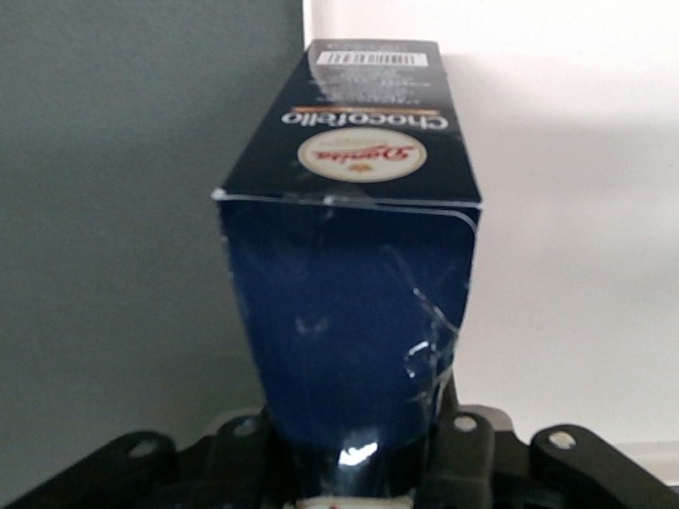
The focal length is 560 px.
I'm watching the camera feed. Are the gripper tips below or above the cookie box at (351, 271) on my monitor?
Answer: Below.
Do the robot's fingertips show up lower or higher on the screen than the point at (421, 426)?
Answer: Higher.
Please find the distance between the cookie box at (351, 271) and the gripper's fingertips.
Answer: 8.8cm.
